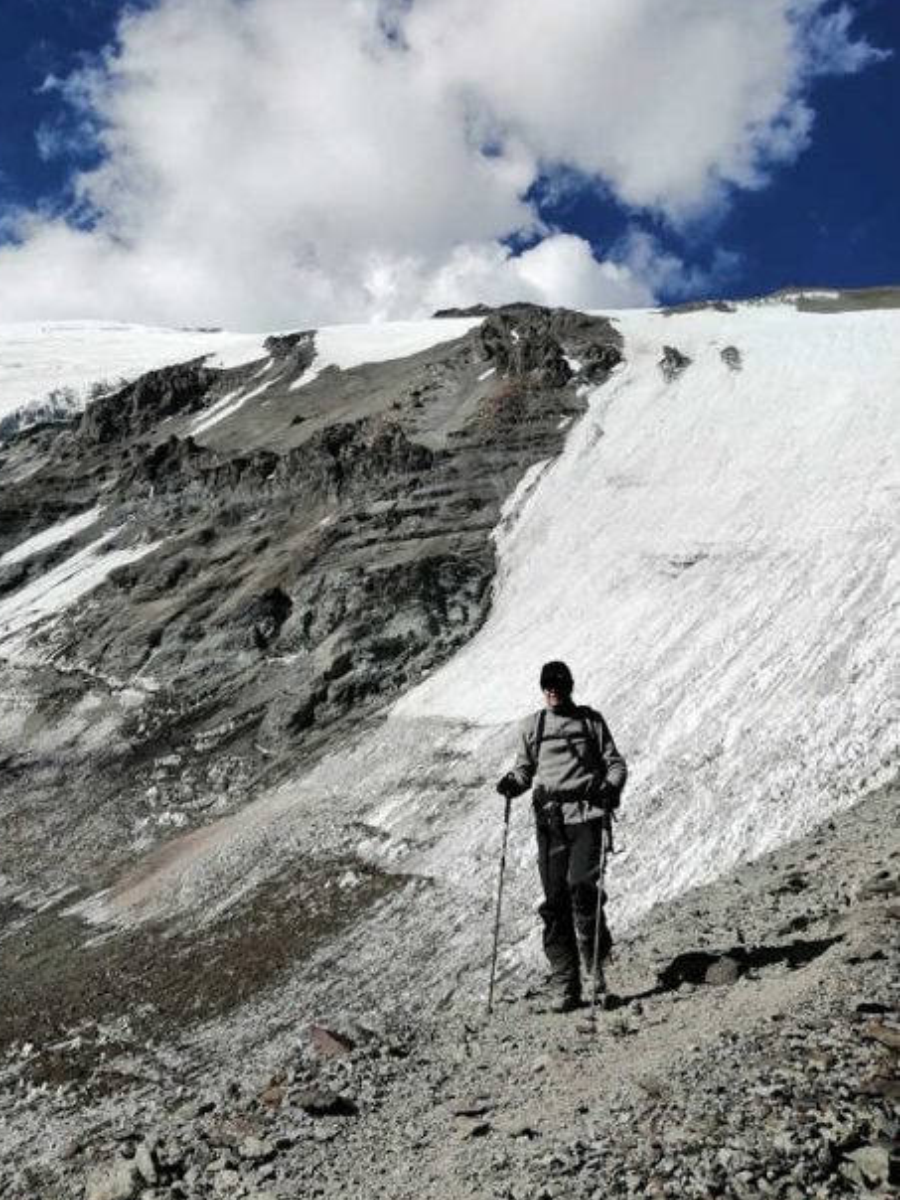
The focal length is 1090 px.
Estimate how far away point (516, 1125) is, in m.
7.83
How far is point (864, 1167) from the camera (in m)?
5.83
